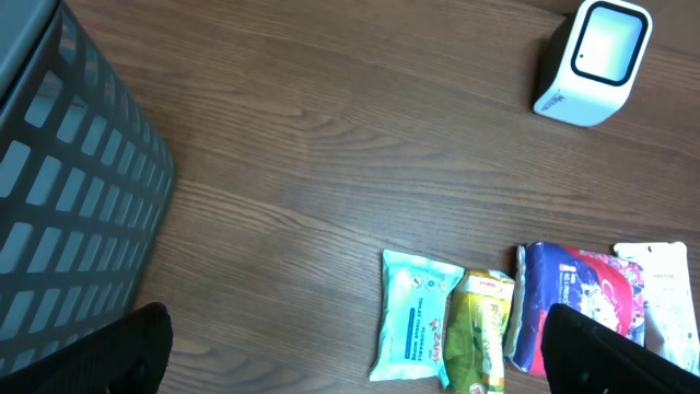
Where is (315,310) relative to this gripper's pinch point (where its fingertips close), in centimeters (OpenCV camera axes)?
(-3.8, 8.8, 29.0)

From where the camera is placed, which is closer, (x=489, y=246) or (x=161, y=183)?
(x=161, y=183)

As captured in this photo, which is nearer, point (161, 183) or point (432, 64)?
point (161, 183)

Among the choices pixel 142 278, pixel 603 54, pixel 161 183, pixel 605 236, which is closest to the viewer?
pixel 161 183

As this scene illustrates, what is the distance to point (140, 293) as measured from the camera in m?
0.373

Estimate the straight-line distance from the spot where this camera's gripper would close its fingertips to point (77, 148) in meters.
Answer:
0.200

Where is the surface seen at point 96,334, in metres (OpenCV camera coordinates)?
(-0.053, 0.028, 0.073)

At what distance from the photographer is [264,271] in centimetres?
38.9

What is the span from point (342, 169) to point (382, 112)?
0.294 ft

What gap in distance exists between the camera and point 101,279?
0.907 ft

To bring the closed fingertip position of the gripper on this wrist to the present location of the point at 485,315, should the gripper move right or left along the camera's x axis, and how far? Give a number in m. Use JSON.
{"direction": "right", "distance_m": 0.136}

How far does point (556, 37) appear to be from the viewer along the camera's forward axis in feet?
1.477

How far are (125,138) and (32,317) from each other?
0.124 meters

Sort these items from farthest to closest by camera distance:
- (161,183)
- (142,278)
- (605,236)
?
(605,236) > (142,278) > (161,183)

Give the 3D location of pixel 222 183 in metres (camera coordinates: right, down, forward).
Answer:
(-0.147, -0.017, 0.405)

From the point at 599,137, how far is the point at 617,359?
49.6 cm

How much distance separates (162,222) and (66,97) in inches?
9.02

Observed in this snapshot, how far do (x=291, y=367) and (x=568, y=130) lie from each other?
44.6 cm

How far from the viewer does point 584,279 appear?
36.0cm

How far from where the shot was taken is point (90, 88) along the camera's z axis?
0.656 feet

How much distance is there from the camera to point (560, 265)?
0.366m

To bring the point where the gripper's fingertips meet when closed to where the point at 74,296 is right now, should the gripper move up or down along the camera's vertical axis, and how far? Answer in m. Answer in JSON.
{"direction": "down", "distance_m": 0.035}

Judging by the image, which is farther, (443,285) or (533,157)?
(533,157)

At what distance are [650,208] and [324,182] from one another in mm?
416

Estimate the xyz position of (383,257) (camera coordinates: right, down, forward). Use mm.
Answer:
(36, 67, 403)

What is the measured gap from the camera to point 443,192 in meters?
0.427

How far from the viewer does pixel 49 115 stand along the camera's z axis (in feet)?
0.572
